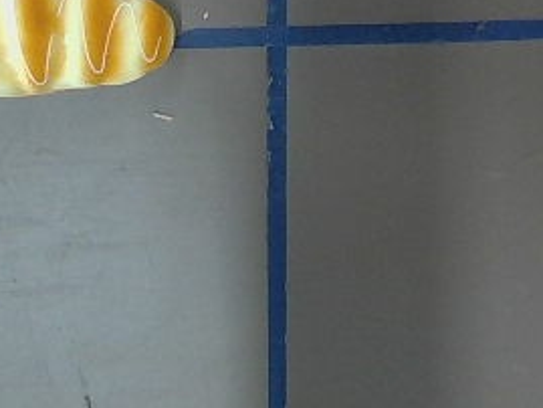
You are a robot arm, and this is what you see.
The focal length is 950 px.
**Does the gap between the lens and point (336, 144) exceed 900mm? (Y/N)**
N

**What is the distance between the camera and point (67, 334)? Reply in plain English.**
It's roughly 492mm from the lens.

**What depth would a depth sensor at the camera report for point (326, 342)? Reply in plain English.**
The camera is 503mm from point (326, 342).

